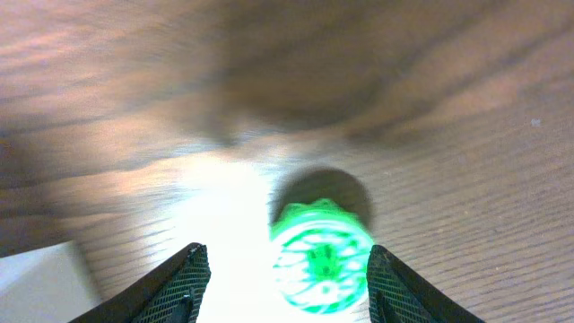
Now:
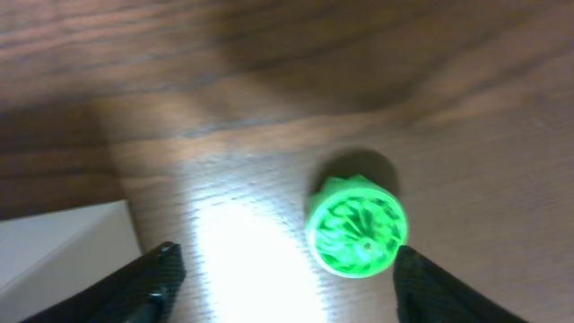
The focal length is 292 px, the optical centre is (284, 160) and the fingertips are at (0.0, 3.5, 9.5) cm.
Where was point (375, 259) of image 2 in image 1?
[339, 299]
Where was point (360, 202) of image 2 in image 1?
[321, 235]
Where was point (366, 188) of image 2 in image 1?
[326, 219]
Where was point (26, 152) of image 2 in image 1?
out of view
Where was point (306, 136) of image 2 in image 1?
[260, 159]
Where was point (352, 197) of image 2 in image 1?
[312, 230]
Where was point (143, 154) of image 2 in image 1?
[81, 191]
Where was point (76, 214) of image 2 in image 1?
[18, 258]
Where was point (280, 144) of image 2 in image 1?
[231, 170]
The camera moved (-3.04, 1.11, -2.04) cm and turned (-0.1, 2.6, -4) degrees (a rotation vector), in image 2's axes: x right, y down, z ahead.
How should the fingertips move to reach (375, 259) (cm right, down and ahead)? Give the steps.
In image 1: (339, 299)
Lens distortion: small
Without the rotation = (339, 299) rotated by (0.1, -2.6, 4) degrees = (316, 300)
Parallax in x = 316 − 375 = -59 px
Pixels from centre = 316 − 284 = 32 px
Depth = (focal length × move right − pixels from centre × move ahead) / parallax = (292 × (-3.04) − 32 × (-2.04)) / (-59) = (-887.68 − (-65.28)) / (-59) = -822.4 / (-59) = 13.9 cm
Right of the camera = (x − centre x) × depth / focal length = (375 − 284) × 13.9 / 292 = 4.3 cm
Down from the camera = (y − centre y) × depth / focal length = (259 − 160) × 13.9 / 292 = 4.7 cm
Offset = (right, down, depth) − fingertips = (4.3, 4.7, 13.9) − (0.0, 3.5, 9.5) = (4.3, 1.2, 4.4) cm
Would closing now pinch that exact spot? no
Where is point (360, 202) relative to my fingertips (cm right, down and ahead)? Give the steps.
In image 1: (321, 235)
Lens distortion: small
Without the rotation = (321, 235) rotated by (0.1, -2.6, 4) degrees = (302, 236)
Parallax in x = 302 − 360 = -58 px
Pixels from centre = 302 − 284 = 18 px
Depth = (focal length × move right − pixels from centre × move ahead) / parallax = (292 × (-3.04) − 18 × (-2.04)) / (-58) = (-887.68 − (-36.72)) / (-58) = -850.96 / (-58) = 14.7 cm
Right of the camera = (x − centre x) × depth / focal length = (360 − 284) × 14.7 / 292 = 3.8 cm
Down from the camera = (y − centre y) × depth / focal length = (202 − 160) × 14.7 / 292 = 2.1 cm
Offset = (right, down, depth) − fingertips = (3.8, 2.1, 14.7) − (0.0, 3.5, 9.5) = (3.8, -1.4, 5.2) cm
Would closing now pinch that exact spot? no
